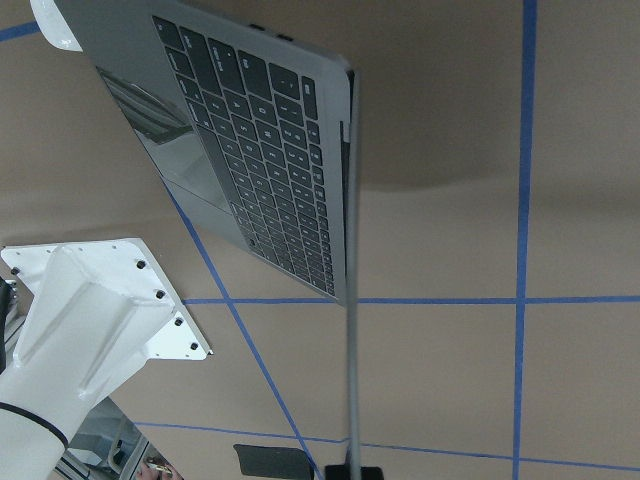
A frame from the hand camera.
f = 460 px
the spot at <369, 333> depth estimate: 659 mm
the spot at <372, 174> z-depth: 488 mm
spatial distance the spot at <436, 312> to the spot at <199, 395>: 530 mm
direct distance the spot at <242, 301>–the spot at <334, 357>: 168 mm
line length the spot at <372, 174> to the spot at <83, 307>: 466 mm
